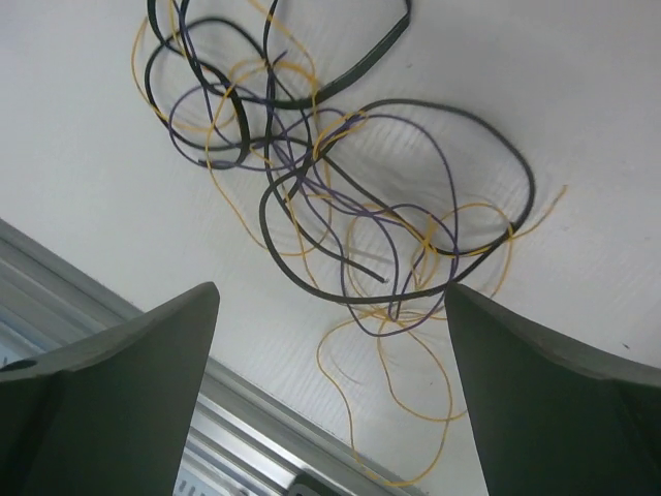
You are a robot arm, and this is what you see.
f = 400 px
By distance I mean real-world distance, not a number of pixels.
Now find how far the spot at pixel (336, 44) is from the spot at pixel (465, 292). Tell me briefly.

That's roughly 179 mm.

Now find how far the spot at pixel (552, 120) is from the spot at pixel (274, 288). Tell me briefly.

That's roughly 207 mm.

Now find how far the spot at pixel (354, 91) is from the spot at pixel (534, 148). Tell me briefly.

That's roughly 110 mm.

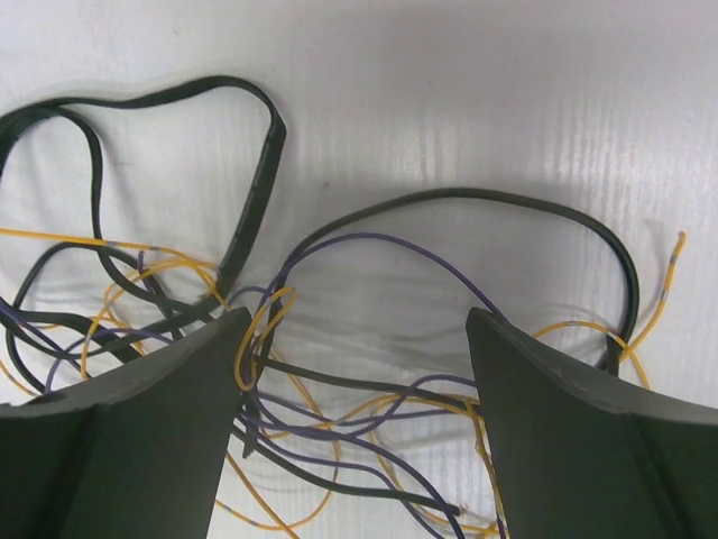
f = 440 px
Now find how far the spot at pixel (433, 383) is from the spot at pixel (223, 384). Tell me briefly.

That's roughly 77 mm.

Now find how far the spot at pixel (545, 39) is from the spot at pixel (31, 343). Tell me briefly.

That's roughly 247 mm.

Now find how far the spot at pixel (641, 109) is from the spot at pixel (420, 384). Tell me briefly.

That's roughly 113 mm.

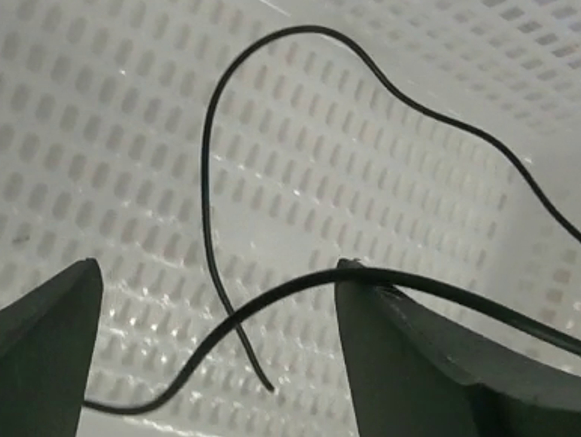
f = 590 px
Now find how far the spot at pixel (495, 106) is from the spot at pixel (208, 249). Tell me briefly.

That's roughly 155 mm.

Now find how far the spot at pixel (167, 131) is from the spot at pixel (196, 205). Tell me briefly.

That's roughly 32 mm.

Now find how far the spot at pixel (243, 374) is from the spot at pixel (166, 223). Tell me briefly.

That's roughly 76 mm.

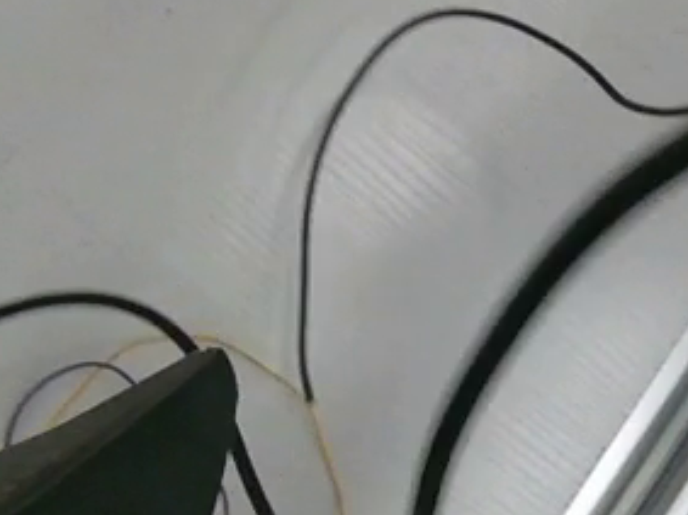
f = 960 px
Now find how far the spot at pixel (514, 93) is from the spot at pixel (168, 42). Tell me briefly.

That's roughly 148 mm.

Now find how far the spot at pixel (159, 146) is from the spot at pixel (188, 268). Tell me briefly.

That's roughly 50 mm.

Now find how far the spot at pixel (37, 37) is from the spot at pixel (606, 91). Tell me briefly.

That's roughly 241 mm.

